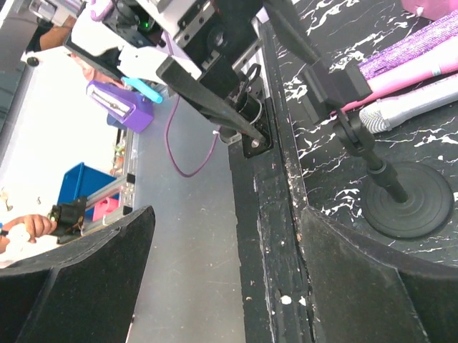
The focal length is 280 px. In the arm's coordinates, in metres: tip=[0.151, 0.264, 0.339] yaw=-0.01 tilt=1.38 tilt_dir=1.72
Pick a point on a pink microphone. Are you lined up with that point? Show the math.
Pink microphone: pixel (439, 61)
Spot straight below the gripper: (377, 271)
Error right in the image ≈ 0.145 m
Error up in the image ≈ 0.256 m
Image right, in the arm's axes = (cos(yaw), sin(yaw)) = (cos(-0.01), sin(-0.01)) = (1.000, -0.010)
Image up, in the arm's axes = (-sin(yaw), cos(yaw)) = (0.010, 1.000)
Move = error right × image right + error up × image up = 0.145 × (1.000, -0.010) + 0.256 × (0.010, 1.000) = (0.148, 0.255) m
Target = tip + move = (0.151, 0.264) + (0.148, 0.255) = (0.299, 0.519) m
Length of the move = √(0.148² + 0.255²) = 0.295 m
Lined up (within 0.02 m)? 0.295 ≥ 0.02, so no
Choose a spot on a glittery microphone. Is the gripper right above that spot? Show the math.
Glittery microphone: pixel (425, 39)
Spot straight below the gripper: (377, 271)
Error right in the image ≈ 0.141 m
Error up in the image ≈ 0.300 m
Image right, in the arm's axes = (cos(yaw), sin(yaw)) = (cos(-0.01), sin(-0.01)) = (1.000, -0.010)
Image up, in the arm's axes = (-sin(yaw), cos(yaw)) = (0.010, 1.000)
Move = error right × image right + error up × image up = 0.141 × (1.000, -0.010) + 0.300 × (0.010, 1.000) = (0.144, 0.299) m
Target = tip + move = (0.151, 0.264) + (0.144, 0.299) = (0.295, 0.563) m
Length of the move = √(0.144² + 0.299²) = 0.332 m
Lined up (within 0.02 m)? 0.332 ≥ 0.02, so no
